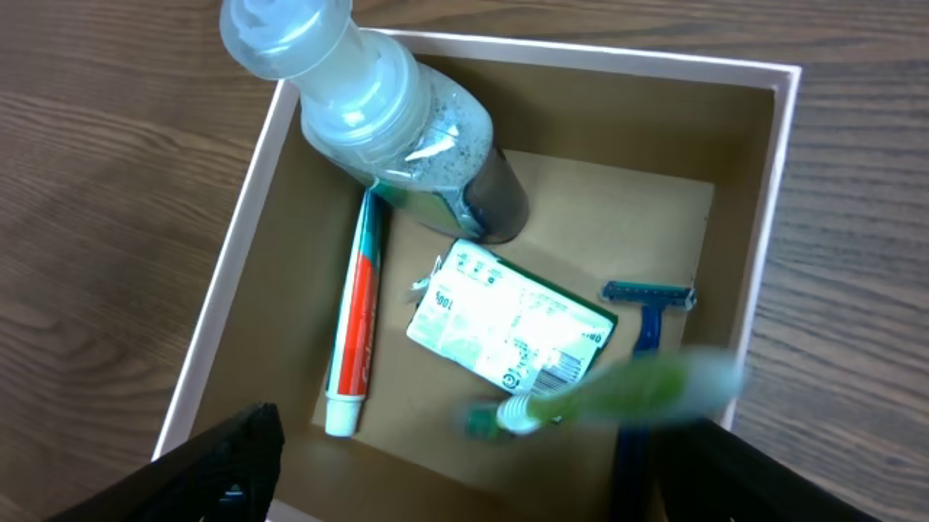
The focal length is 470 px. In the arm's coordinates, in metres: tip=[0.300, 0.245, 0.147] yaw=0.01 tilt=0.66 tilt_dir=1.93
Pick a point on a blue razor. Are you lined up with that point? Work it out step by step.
Blue razor: pixel (656, 296)
Going straight down, the gripper lands at: (533, 386)
Error right in the picture ≈ 0.058 m
Error up in the picture ≈ 0.042 m
Picture right, in the arm's axes = (cos(yaw), sin(yaw)) = (cos(0.01), sin(0.01)) = (1.000, 0.010)
Picture up, in the arm's axes = (-sin(yaw), cos(yaw)) = (-0.010, 1.000)
Move = error right × picture right + error up × picture up = 0.058 × (1.000, 0.010) + 0.042 × (-0.010, 1.000) = (0.058, 0.043) m
New position = tip + move = (0.300, 0.245) + (0.058, 0.043) = (0.358, 0.288) m
Length of the move = √(0.058² + 0.043²) = 0.072 m
Lined up (within 0.02 m)? 0.072 ≥ 0.02, so no
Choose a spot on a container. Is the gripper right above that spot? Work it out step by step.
Container: pixel (643, 144)
Going straight down, the gripper lands at: (533, 386)
Error right in the picture ≈ 0.054 m
Error up in the picture ≈ 0.110 m
Picture right, in the arm's axes = (cos(yaw), sin(yaw)) = (cos(0.01), sin(0.01)) = (1.000, 0.010)
Picture up, in the arm's axes = (-sin(yaw), cos(yaw)) = (-0.010, 1.000)
Move = error right × picture right + error up × picture up = 0.054 × (1.000, 0.010) + 0.110 × (-0.010, 1.000) = (0.053, 0.111) m
New position = tip + move = (0.300, 0.245) + (0.053, 0.111) = (0.353, 0.356) m
Length of the move = √(0.053² + 0.111²) = 0.123 m
Lined up (within 0.02 m)? 0.123 ≥ 0.02, so no
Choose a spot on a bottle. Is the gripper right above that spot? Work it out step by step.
Bottle: pixel (395, 122)
Going straight down, the gripper lands at: (533, 386)
Error right in the picture ≈ -0.031 m
Error up in the picture ≈ 0.088 m
Picture right, in the arm's axes = (cos(yaw), sin(yaw)) = (cos(0.01), sin(0.01)) = (1.000, 0.010)
Picture up, in the arm's axes = (-sin(yaw), cos(yaw)) = (-0.010, 1.000)
Move = error right × picture right + error up × picture up = -0.031 × (1.000, 0.010) + 0.088 × (-0.010, 1.000) = (-0.032, 0.088) m
New position = tip + move = (0.300, 0.245) + (-0.032, 0.088) = (0.268, 0.333) m
Length of the move = √((-0.032)² + 0.088²) = 0.094 m
Lined up (within 0.02 m)? 0.094 ≥ 0.02, so no
